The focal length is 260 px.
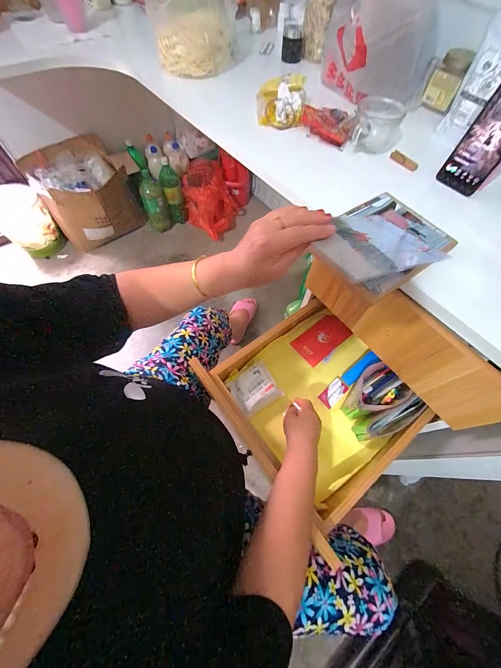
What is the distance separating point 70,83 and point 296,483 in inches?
58.32

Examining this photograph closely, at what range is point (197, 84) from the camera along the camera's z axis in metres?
0.69

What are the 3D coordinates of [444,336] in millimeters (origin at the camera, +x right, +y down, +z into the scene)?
(292, 3, 381)

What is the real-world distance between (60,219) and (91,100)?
49.6cm

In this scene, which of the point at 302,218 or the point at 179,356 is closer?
the point at 302,218

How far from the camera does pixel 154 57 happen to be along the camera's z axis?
69.2cm

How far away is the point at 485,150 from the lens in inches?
17.01

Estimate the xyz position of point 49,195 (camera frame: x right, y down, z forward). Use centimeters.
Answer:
(-82.6, -57.3, 108.9)

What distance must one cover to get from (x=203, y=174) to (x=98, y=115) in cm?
47.1

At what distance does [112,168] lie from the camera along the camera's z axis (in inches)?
51.32

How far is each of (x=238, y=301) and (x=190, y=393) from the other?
28.48 inches

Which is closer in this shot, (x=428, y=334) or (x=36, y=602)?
(x=36, y=602)

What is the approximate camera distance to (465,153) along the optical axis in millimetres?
452

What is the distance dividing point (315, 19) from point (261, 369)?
3.101 ft

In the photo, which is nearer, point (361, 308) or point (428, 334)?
point (428, 334)

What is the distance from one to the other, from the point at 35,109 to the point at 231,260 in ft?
4.28

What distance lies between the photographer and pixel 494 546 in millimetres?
907

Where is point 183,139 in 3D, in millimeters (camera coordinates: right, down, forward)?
(-321, -948, 1254)

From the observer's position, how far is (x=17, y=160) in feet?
3.61

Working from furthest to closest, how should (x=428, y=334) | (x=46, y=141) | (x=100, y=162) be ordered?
(x=100, y=162) > (x=46, y=141) > (x=428, y=334)

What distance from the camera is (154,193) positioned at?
4.122 ft

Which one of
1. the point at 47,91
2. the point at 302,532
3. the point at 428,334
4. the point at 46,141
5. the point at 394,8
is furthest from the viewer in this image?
the point at 46,141

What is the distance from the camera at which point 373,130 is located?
20.42 inches
